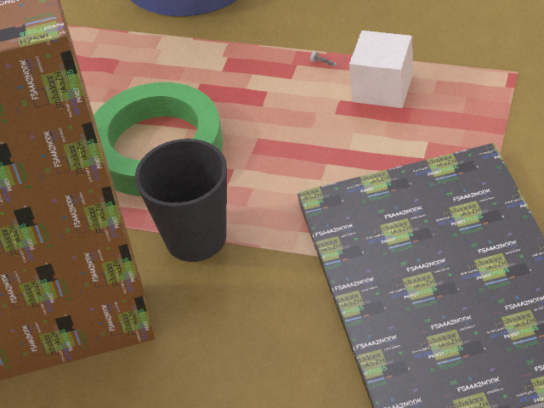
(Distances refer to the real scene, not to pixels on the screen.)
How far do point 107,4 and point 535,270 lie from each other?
507 mm

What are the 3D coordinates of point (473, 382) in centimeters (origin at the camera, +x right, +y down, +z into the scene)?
(13.7, 12.1, 83.9)

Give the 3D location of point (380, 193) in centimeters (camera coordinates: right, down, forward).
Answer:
(8.4, -0.8, 96.5)

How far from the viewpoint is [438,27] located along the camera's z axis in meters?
1.109

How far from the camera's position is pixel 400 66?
3.324 feet

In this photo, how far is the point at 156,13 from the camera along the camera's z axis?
1.158 meters

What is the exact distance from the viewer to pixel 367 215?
0.951m

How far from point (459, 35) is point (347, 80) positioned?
4.43 inches

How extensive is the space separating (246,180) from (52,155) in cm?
27.4

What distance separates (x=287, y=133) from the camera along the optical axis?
103.6 centimetres

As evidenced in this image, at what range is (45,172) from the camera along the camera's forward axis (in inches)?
30.05

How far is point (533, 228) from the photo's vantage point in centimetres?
92.5

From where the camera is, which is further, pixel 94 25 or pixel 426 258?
pixel 94 25

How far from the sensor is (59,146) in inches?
29.58

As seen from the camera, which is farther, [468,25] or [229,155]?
[468,25]

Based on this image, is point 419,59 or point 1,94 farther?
point 419,59

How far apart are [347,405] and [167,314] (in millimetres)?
157
